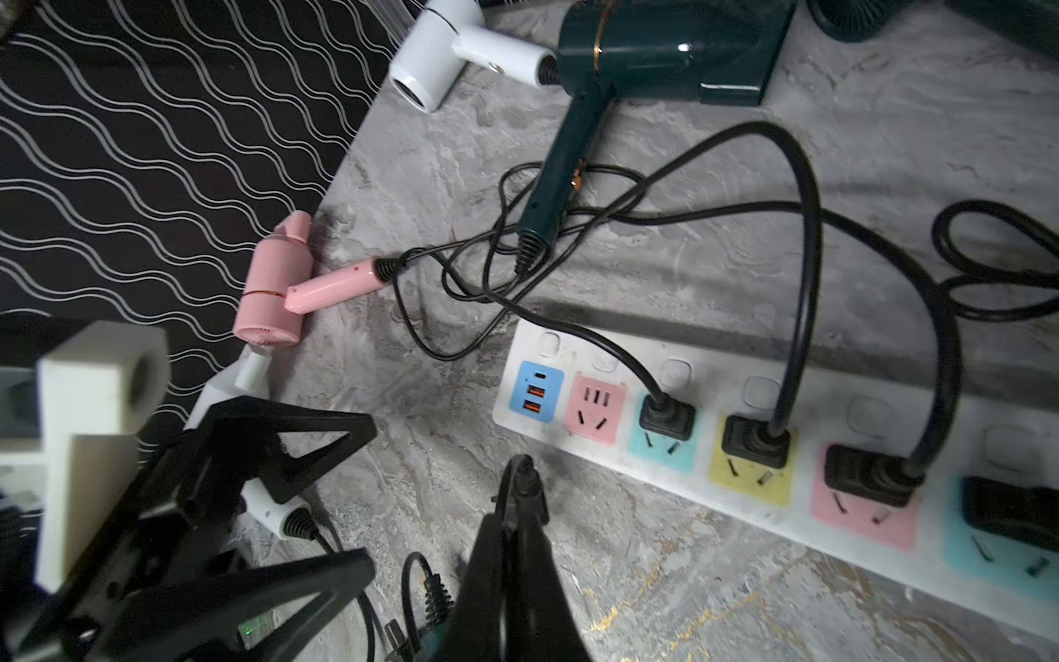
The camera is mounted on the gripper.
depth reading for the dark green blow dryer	10.5 inches
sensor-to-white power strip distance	9.5 inches
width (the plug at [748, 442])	0.8 inches
